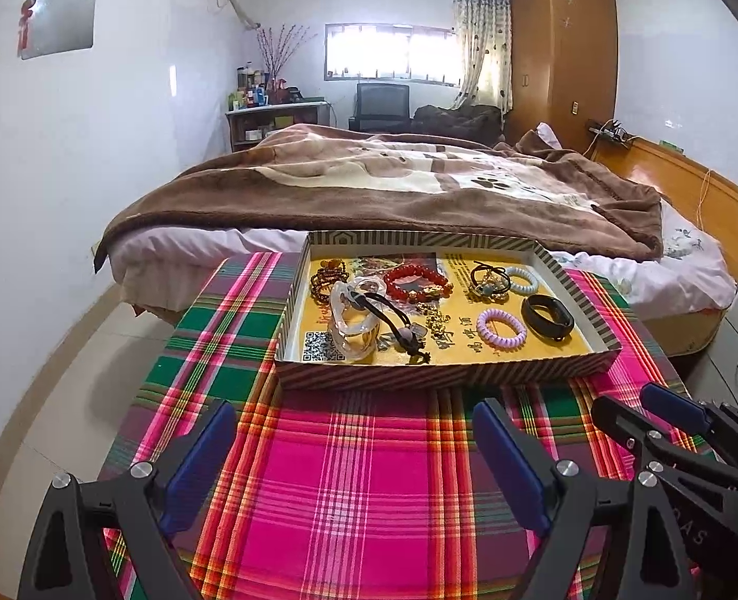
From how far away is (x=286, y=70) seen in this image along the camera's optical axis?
2131mm

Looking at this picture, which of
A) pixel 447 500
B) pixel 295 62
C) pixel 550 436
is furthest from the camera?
pixel 295 62

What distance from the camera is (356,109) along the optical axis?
2291mm

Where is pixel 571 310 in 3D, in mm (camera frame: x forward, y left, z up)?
(338, -249, -11)

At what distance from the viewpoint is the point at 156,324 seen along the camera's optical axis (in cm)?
105.2

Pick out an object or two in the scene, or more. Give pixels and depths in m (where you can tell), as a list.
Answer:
- pale blue coil band (520, 281)
- brown blanket (386, 187): 0.832 m
- clear bangle (353, 320)
- shallow striped box lid (413, 378): 0.238 m
- purple coil band (502, 328)
- wooden wardrobe (564, 52)

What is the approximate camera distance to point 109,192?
40.44 inches

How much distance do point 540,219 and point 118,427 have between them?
1374 mm

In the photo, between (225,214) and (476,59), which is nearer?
(225,214)

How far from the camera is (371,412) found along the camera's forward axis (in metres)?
0.234

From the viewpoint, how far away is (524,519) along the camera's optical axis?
64mm

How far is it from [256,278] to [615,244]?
2.935ft

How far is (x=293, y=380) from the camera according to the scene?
239 mm

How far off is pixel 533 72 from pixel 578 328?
229.6 cm

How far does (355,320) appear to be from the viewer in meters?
0.281

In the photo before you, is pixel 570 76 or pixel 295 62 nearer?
pixel 570 76

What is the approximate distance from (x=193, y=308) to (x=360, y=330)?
20.8 centimetres

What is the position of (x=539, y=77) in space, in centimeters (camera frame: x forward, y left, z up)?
(155.5, -117.2, 152.0)
